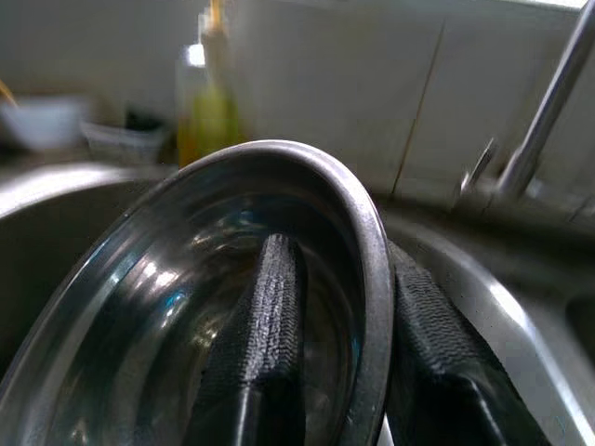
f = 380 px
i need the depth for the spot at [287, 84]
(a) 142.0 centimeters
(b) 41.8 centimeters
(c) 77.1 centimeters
(b) 41.8 centimeters
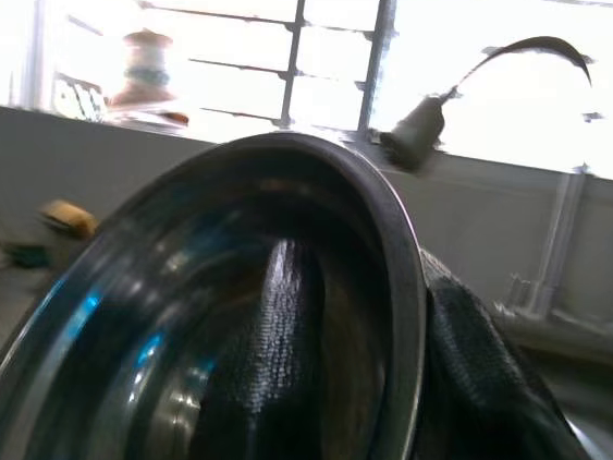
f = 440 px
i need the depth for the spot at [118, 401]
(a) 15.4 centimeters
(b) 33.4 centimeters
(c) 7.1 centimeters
(a) 15.4 centimeters
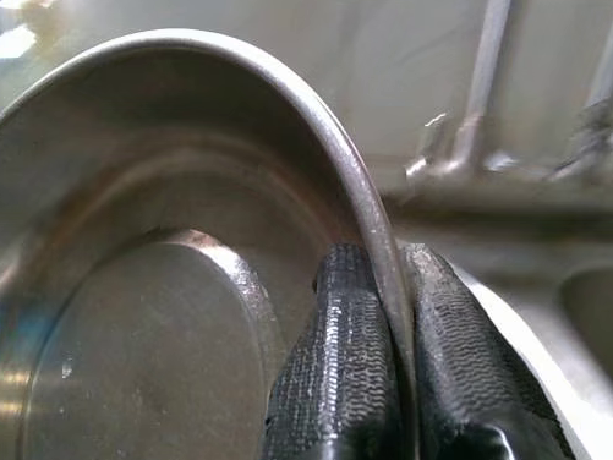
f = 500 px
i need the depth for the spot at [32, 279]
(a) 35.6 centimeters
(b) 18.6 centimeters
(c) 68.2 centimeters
(b) 18.6 centimeters
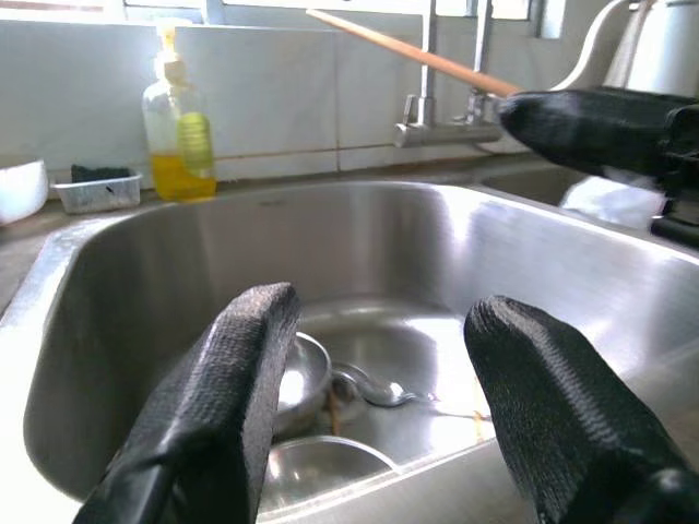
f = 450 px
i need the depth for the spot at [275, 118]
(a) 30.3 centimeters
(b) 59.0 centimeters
(b) 59.0 centimeters
